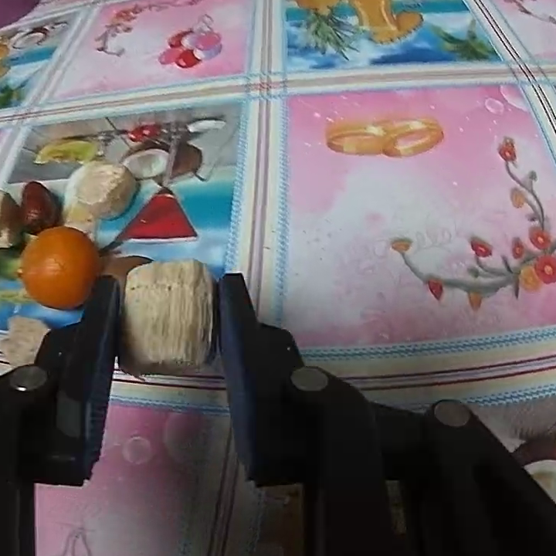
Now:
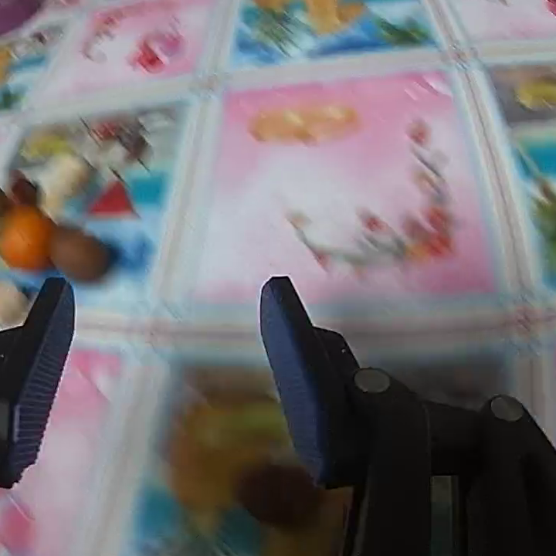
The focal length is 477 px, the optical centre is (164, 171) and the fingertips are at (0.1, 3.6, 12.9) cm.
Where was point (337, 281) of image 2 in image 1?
[453, 312]
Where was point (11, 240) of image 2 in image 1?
[36, 261]
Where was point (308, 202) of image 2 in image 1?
[406, 223]
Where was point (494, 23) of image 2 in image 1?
[550, 42]
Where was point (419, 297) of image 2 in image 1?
[535, 323]
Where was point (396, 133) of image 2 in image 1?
[484, 149]
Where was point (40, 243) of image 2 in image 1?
[78, 266]
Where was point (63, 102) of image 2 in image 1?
[80, 100]
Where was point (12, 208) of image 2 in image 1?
[31, 223]
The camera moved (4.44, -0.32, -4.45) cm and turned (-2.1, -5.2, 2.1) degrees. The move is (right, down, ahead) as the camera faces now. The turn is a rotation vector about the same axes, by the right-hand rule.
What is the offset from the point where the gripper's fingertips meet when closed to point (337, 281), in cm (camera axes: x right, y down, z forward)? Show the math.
Same point in image 1: (453, 312)
Lens distortion: too large to triangulate
Depth by eye: about 17.0 cm
Right of the camera: about 6.6 cm
Down from the camera: about 4.2 cm
From the fingertips = (right, down, depth) - fingertips = (6.6, 4.2, 17.0) - (0.1, 3.6, 12.9) = (6.5, 0.6, 4.1) cm
Between the fingers? no
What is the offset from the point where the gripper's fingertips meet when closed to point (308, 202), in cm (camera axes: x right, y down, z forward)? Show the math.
Same point in image 1: (406, 223)
Lens distortion: too large to triangulate
Depth by eye: about 19.9 cm
Right of the camera: about 6.2 cm
Down from the camera: about 1.4 cm
From the fingertips = (right, down, depth) - fingertips = (6.2, 1.4, 19.9) - (0.1, 3.6, 12.9) = (6.1, -2.2, 7.0) cm
Between the fingers? no
